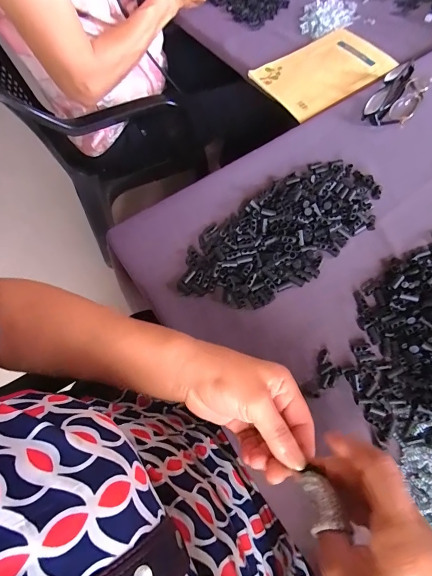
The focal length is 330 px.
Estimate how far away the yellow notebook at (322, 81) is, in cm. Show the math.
Opposite edges: (247, 74), (397, 63)
Actual span: about 25.3 cm
Apparent span = sqrt((397 - 247)^2 + (74 - 63)^2) = 150 px
Depth = focal length * actual span / apparent span = 330 * 25.3 / 150 = 55.7 cm
